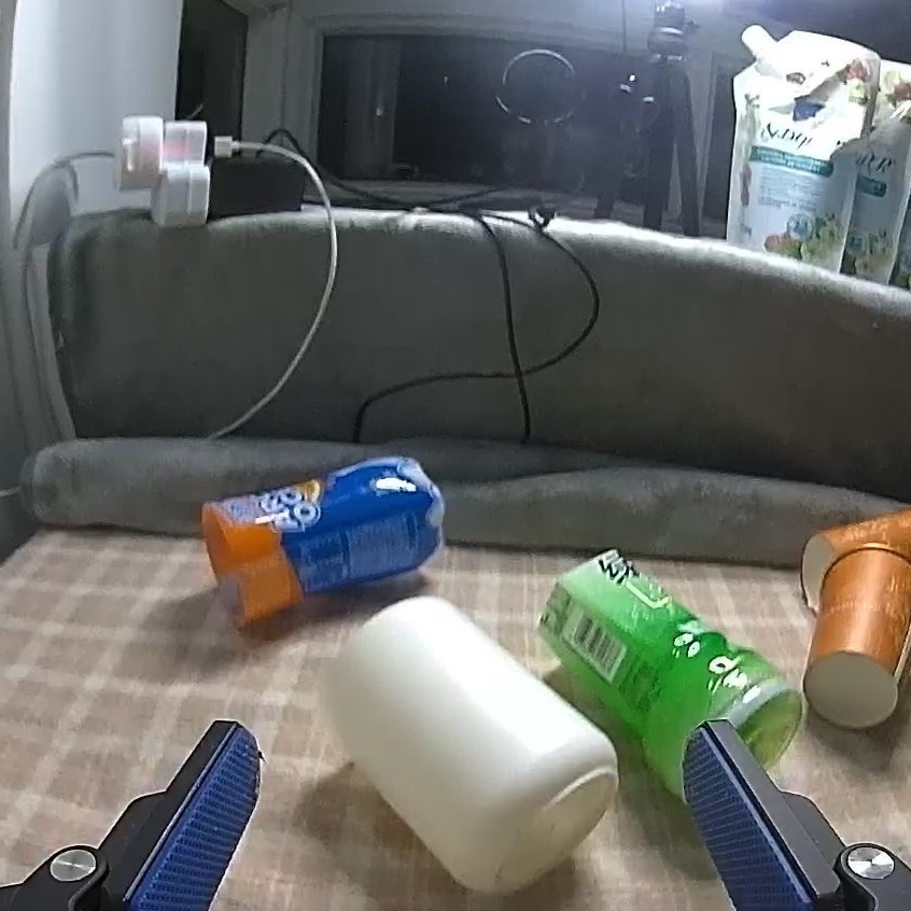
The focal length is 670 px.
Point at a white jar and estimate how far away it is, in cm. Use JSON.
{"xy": [499, 776], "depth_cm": 19.4}
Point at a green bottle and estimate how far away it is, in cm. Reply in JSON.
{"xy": [667, 674], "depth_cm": 25.6}
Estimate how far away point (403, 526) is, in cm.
35.1
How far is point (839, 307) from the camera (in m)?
0.39
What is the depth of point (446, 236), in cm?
37.7
